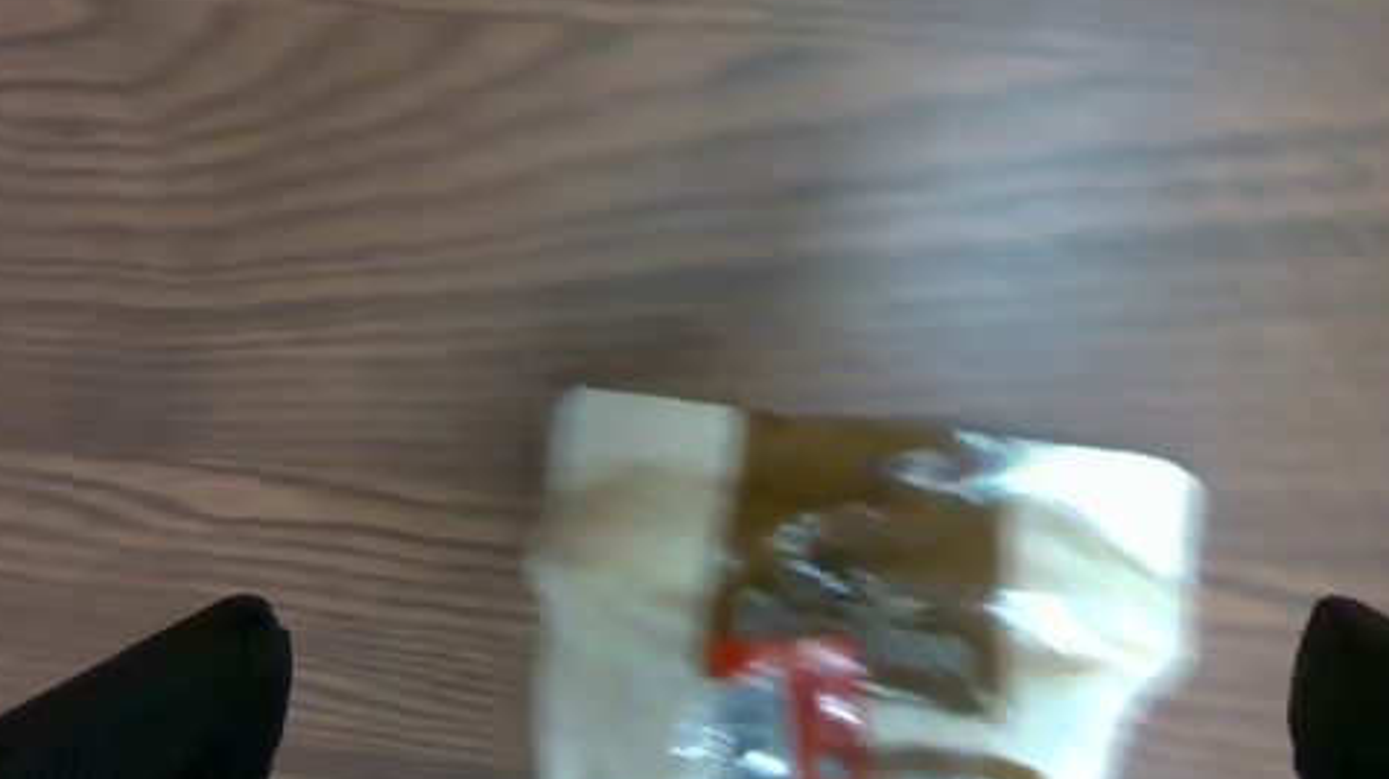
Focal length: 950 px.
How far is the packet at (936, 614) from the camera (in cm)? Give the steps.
Real size ≈ 15.5 cm
Edge pixels: (544, 614), (1189, 614)
Size in pixels = 1189 − 544 = 645 px
Depth = focal length × real size / size in pixels = 950 × 15.5 / 645 = 22.8 cm
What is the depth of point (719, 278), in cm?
24.1
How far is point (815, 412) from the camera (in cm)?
24.1
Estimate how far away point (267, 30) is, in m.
0.244
